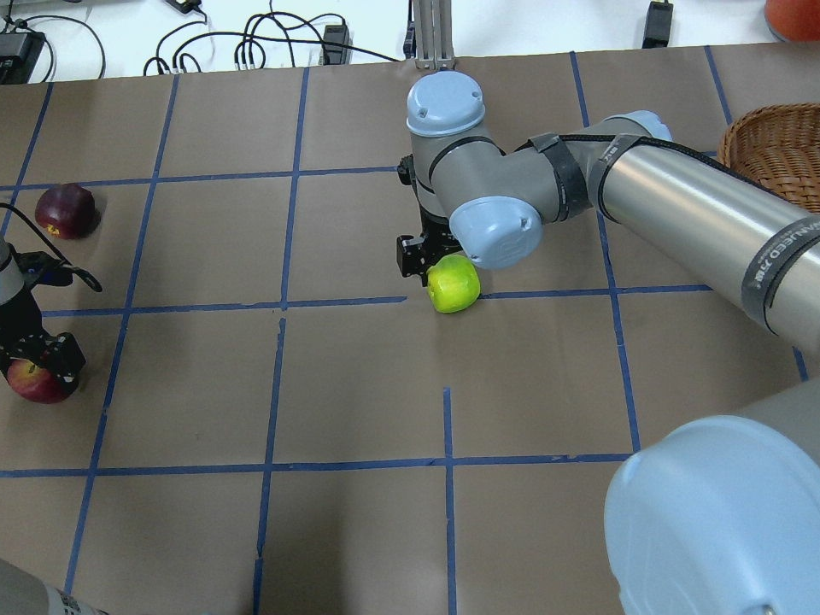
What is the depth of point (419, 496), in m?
0.770
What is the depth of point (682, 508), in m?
0.220
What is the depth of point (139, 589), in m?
0.743
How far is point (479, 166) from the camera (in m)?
0.549
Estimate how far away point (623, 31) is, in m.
1.193
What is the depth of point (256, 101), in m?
1.058
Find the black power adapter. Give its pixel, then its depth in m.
(0, 57), 1.227 m
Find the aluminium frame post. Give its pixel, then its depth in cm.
(432, 19), 97.4 cm
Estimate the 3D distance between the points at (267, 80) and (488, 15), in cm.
47.7
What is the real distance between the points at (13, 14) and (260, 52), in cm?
59.6
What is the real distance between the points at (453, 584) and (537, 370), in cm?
29.6
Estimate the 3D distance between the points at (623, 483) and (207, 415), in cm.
69.8
